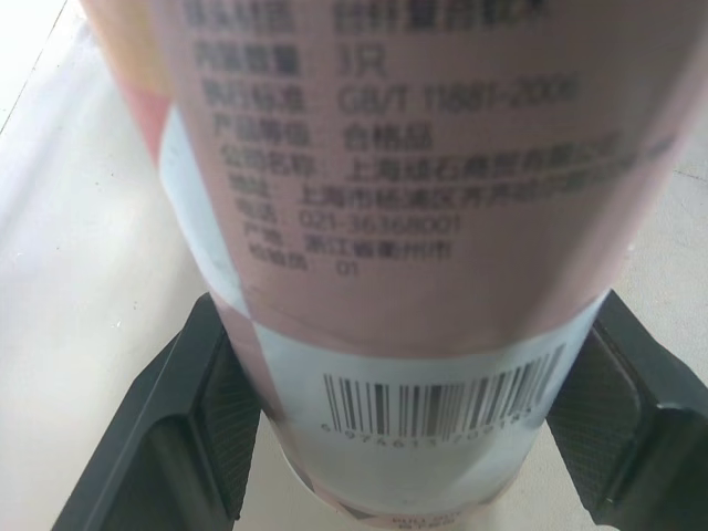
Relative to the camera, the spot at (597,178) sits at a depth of 46 millimetres.
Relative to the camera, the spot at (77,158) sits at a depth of 175 millimetres.
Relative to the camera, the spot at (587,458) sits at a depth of 65 millimetres.
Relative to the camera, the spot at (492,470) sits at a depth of 67 millimetres.
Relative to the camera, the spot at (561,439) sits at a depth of 71 millimetres.
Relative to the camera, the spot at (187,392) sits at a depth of 58 millimetres.
